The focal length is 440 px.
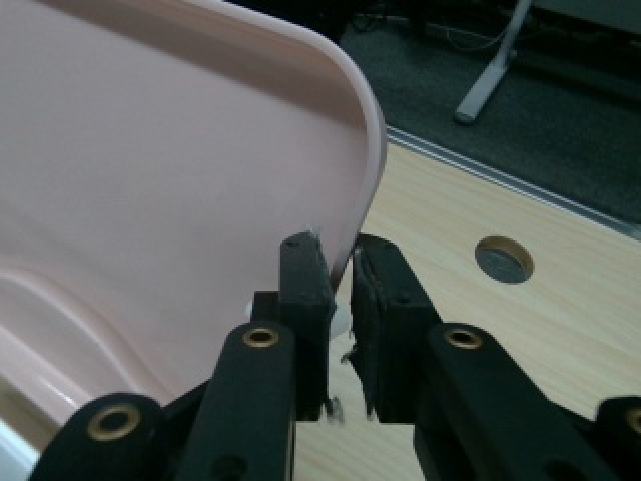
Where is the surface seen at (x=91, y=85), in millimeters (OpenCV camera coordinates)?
(-106, -72, 195)

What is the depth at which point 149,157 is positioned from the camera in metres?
0.190

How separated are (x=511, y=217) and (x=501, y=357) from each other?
1.206 feet

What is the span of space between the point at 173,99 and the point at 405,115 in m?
1.369

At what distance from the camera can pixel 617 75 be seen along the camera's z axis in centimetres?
166.5

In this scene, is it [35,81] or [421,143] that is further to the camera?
[421,143]

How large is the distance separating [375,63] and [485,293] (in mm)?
1455

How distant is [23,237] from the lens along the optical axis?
0.217 m

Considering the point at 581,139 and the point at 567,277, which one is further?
the point at 581,139

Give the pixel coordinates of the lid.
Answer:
(173, 181)

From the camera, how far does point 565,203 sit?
4.152 feet

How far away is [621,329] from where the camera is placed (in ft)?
1.136

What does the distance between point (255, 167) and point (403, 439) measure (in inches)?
8.32

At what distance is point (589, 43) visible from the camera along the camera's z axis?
1.785 meters

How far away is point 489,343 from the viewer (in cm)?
7.7

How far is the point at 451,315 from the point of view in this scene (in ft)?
1.126

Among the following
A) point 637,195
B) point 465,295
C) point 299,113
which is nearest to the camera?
point 299,113

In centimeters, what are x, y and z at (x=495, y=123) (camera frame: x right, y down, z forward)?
(57.3, -38.4, 145.7)
